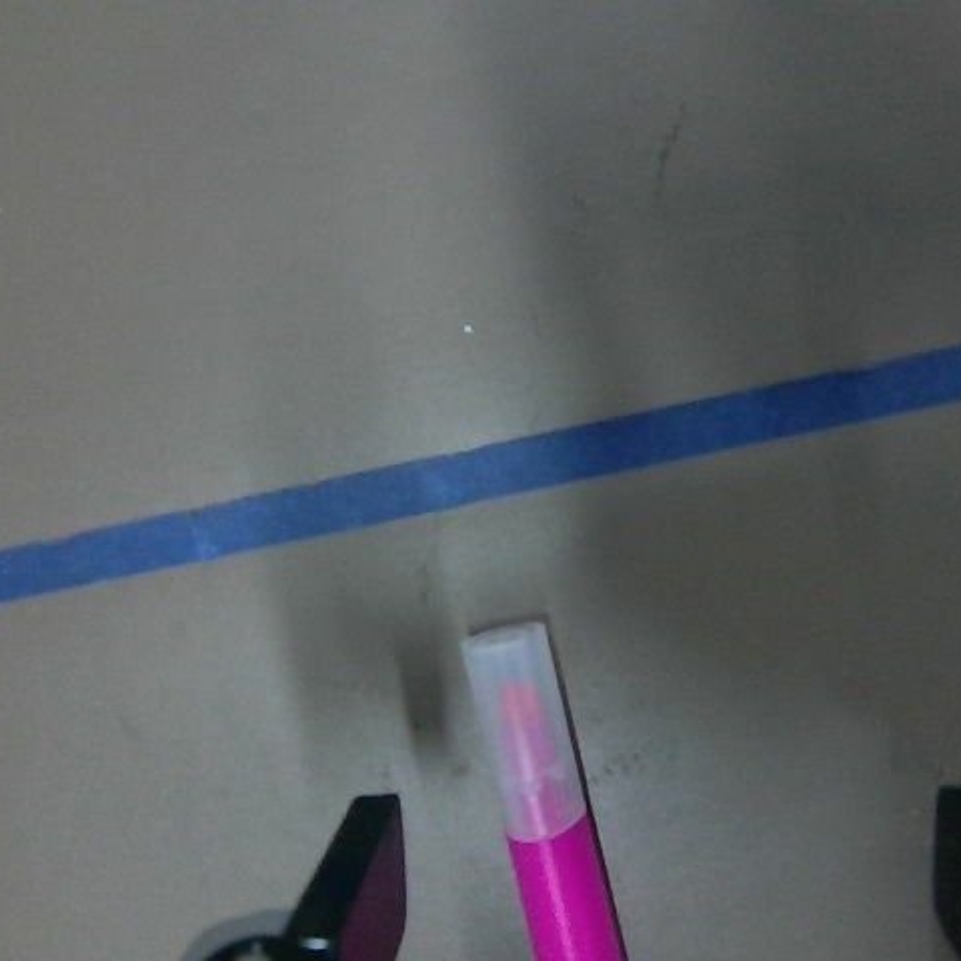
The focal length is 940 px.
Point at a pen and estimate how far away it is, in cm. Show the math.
Position in the image: (561, 881)
Endpoints: (504, 807), (582, 788)
Size in the image = sqrt((582 - 504)^2 + (807 - 788)^2) = 80 px
True size: about 1.5 cm
Depth = focal length * true size / size in the image = 940 * 1.5 / 80 = 17.6 cm
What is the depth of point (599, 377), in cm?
17.5
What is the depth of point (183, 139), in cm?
17.2
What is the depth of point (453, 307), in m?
0.174
